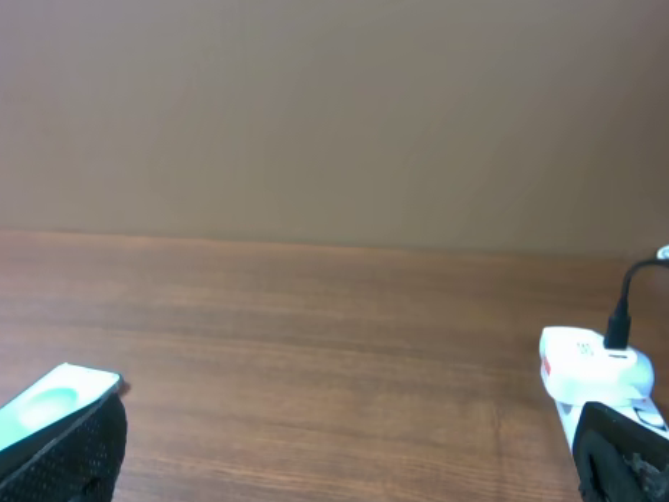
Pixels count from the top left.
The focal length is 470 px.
The scene depth at the spot at pixel x=194, y=351 is forty-three centimetres.
The depth of the spot at pixel x=558, y=22 is forty-nine centimetres.
The distance separating the spot at pixel x=75, y=17 and the spot at pixel x=406, y=164 is roughly forty-four centimetres.
The scene depth at the spot at pixel x=406, y=164 is fifty-eight centimetres.
The spot at pixel x=75, y=17 appears at a camera distance of fifty-eight centimetres.
